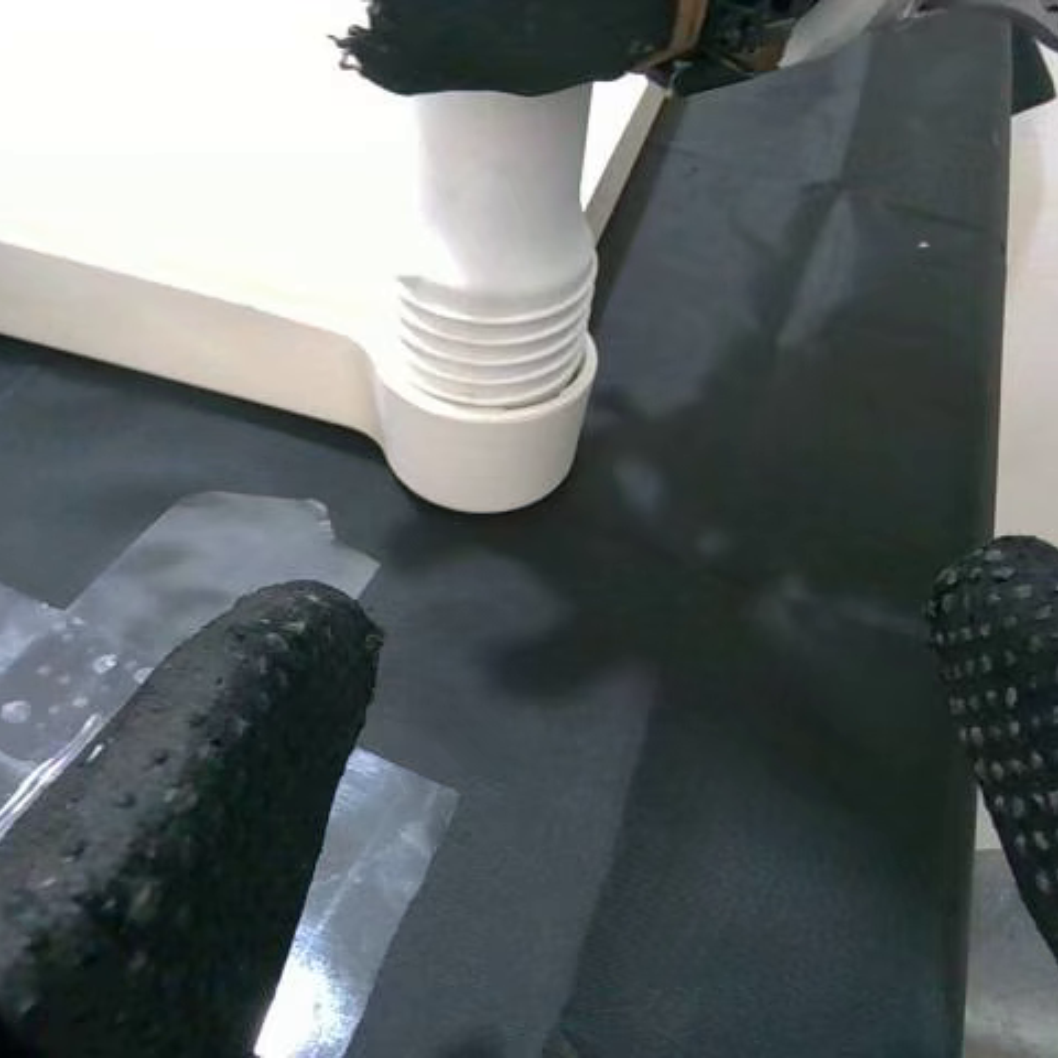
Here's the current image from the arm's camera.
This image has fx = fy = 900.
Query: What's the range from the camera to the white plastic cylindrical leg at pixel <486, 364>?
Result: 7.9 in.
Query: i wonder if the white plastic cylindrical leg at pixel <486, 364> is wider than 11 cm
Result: No.
